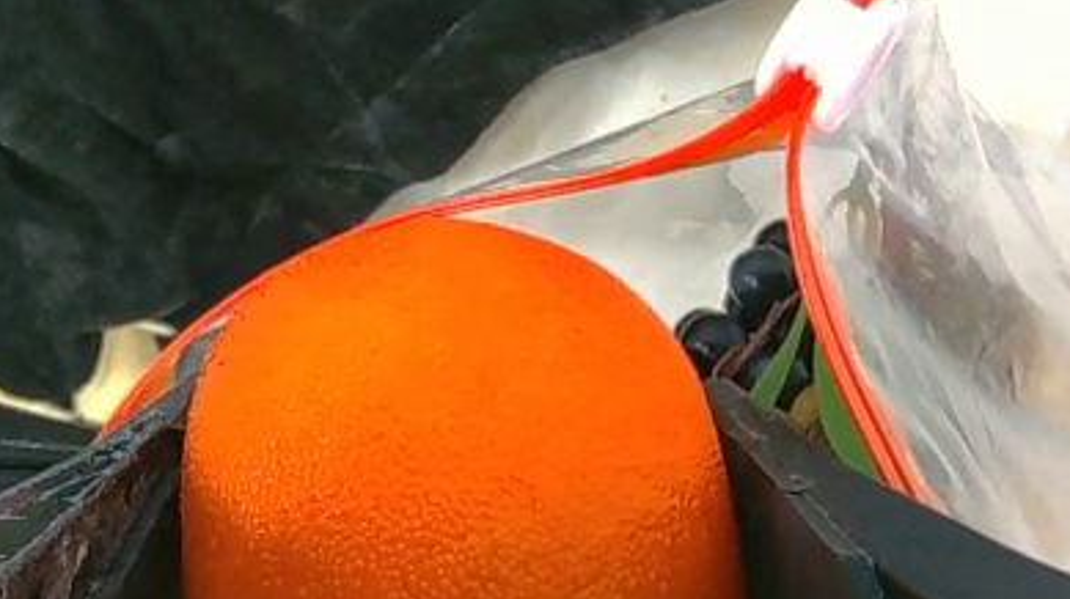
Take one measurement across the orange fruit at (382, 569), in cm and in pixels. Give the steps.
Physical span ≈ 5.8 cm
Edge pixels: (185, 577), (737, 555)
Apparent span = √((737 - 185)² + (577 - 555)²) = 552 px
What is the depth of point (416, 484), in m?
0.102
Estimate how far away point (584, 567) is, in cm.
10.2
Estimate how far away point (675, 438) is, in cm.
11.3
